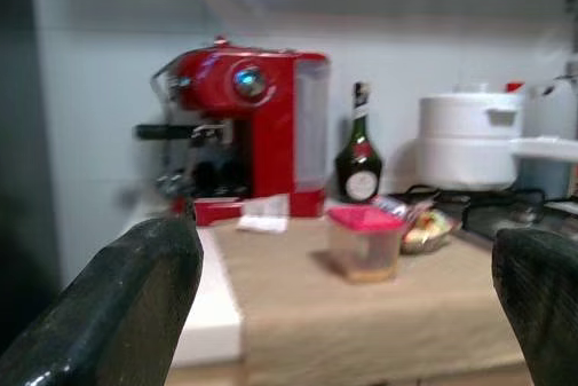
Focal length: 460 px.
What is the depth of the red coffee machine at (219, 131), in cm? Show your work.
Physical size ≈ 32.2 cm
Endpoints: (136, 129), (325, 135)
Size in the image = √((325 − 136)² + (135 − 129)²) = 189 px
Distance = focal length × physical size ÷ size in the image = 460 × 32.2 ÷ 189 = 78.4 cm
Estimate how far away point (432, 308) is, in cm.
45.4
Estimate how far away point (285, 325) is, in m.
0.418
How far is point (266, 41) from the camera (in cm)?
93.4
